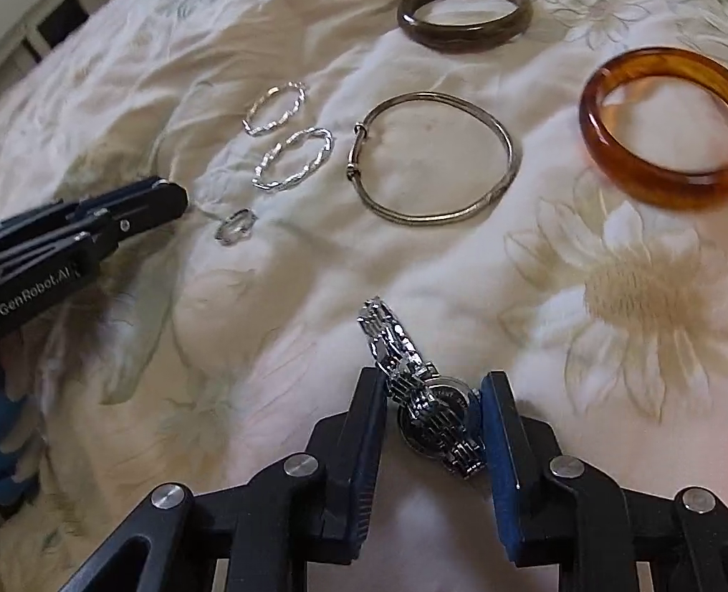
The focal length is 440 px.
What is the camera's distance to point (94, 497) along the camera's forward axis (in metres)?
0.148

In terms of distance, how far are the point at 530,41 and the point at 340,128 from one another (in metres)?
0.105

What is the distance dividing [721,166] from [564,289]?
7.1 cm

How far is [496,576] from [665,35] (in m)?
0.229

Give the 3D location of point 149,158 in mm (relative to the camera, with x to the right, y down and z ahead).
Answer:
(-127, -76, 227)

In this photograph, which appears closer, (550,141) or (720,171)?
(720,171)

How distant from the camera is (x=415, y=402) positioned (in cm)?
11.6

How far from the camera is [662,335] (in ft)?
0.356

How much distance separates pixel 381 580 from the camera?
0.362 ft

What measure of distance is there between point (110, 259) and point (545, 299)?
8.50 inches

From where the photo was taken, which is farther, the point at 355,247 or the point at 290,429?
the point at 355,247

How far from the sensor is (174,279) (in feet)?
0.610

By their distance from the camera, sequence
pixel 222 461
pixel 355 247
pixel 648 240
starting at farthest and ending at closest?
pixel 355 247 > pixel 222 461 > pixel 648 240

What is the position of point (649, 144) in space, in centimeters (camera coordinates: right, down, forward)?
(10.1, -5.4, 12.8)

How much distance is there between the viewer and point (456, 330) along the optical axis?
5.30 inches

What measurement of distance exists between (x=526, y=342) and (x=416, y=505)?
0.058 m

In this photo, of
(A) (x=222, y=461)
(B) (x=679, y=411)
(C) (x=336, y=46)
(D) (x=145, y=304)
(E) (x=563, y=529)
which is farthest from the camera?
(C) (x=336, y=46)

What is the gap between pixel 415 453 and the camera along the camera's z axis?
123mm

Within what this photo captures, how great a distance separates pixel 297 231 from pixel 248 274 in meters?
0.026

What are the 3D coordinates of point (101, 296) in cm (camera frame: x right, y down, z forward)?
(-13.9, 0.2, 20.3)

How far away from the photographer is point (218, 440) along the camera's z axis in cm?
14.5

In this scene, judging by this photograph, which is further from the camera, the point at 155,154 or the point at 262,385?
the point at 155,154

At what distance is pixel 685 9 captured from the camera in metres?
0.148
